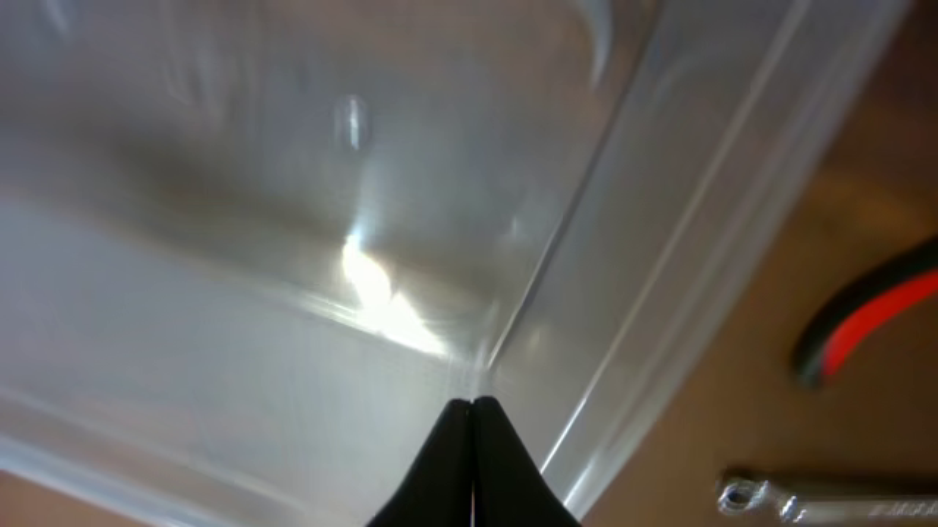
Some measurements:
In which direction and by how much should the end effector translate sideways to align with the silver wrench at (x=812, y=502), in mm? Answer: Right: 156 mm
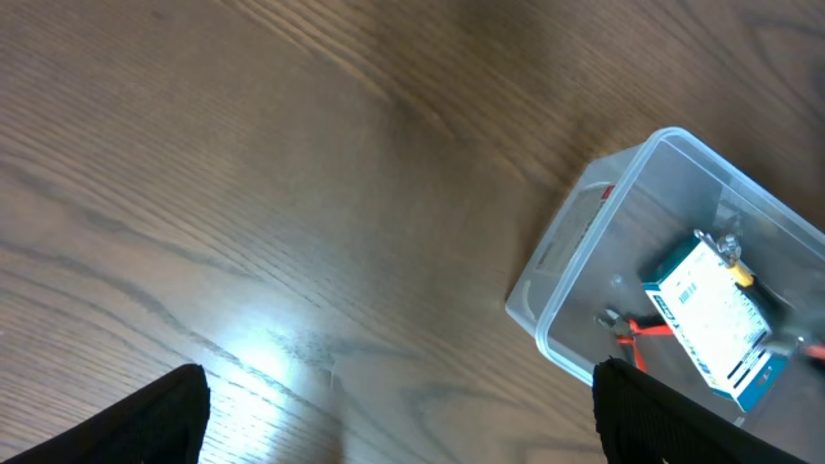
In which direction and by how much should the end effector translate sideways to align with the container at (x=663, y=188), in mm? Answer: Right: 233 mm
